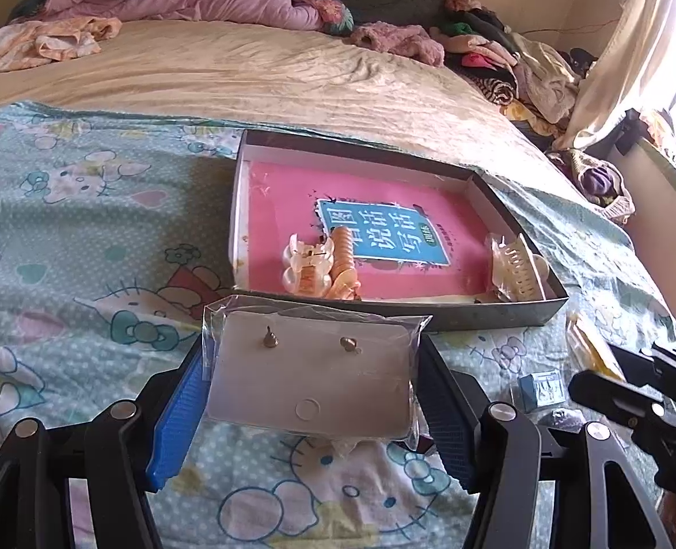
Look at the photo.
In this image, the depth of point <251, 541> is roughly 5.4 in.
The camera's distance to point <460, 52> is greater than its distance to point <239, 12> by 14.7 in.
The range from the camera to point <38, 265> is 7.8 in.
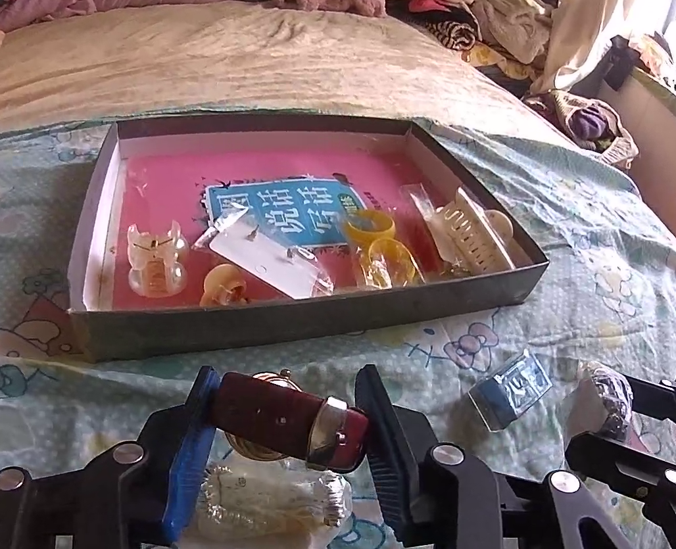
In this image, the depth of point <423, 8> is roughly 54.7 in.
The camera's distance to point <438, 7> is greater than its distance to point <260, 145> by 39.6 in.
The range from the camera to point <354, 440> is 3.7 in.
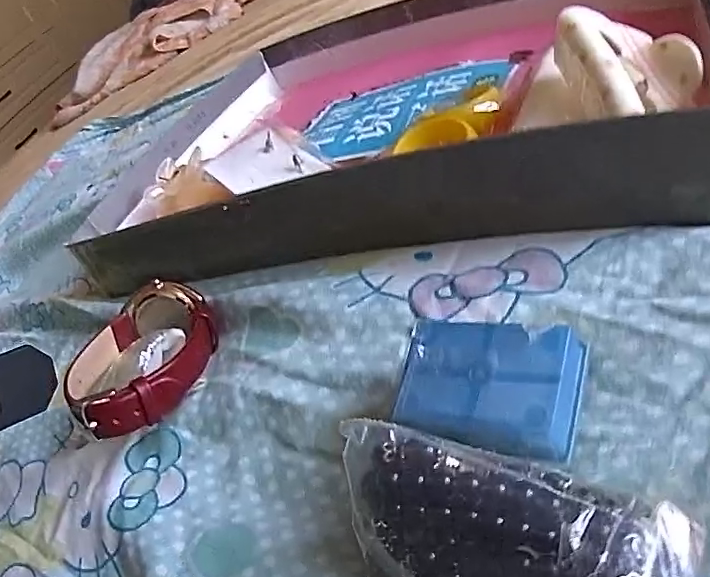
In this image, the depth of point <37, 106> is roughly 87.1 in.
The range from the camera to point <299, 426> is 7.1 in.
